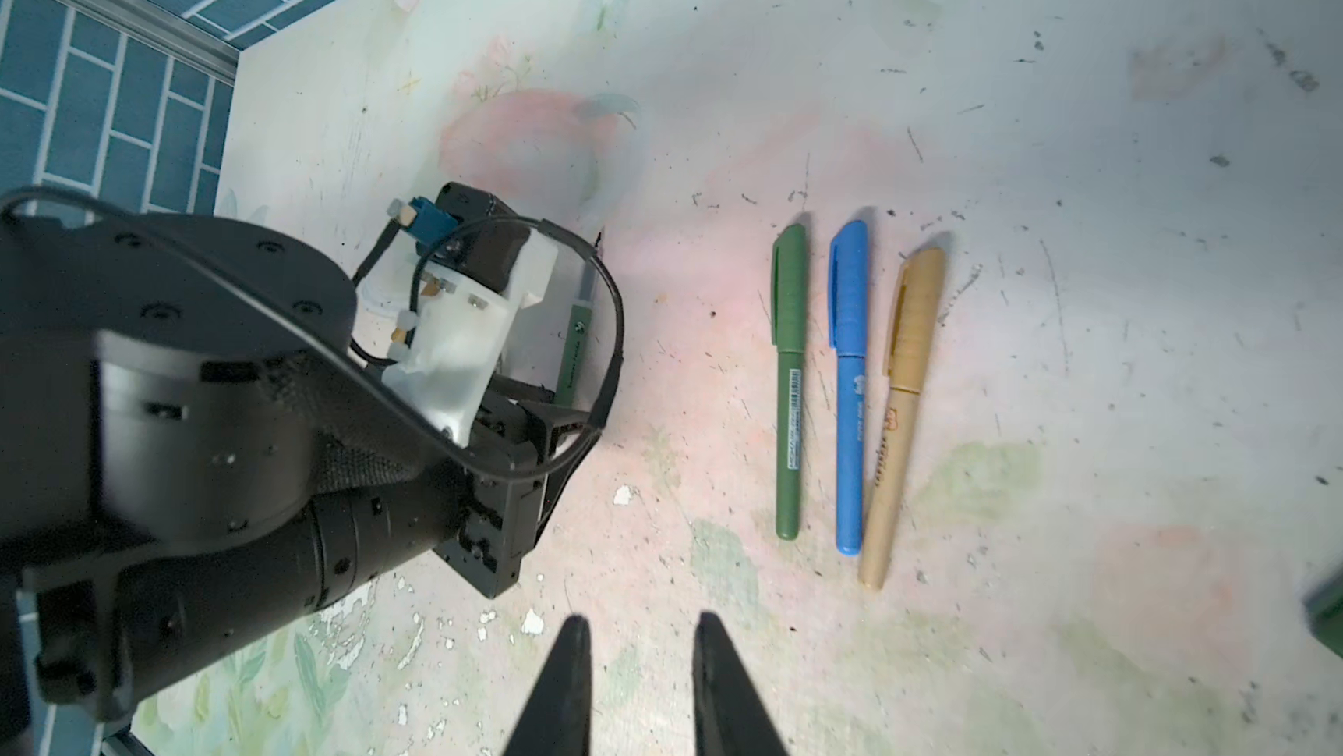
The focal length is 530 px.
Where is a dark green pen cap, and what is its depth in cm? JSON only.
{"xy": [789, 251], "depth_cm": 25.5}
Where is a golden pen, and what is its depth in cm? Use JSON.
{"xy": [919, 287], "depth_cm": 22.5}
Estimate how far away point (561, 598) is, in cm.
30.6
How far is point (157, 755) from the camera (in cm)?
52.4
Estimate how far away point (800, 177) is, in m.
0.269
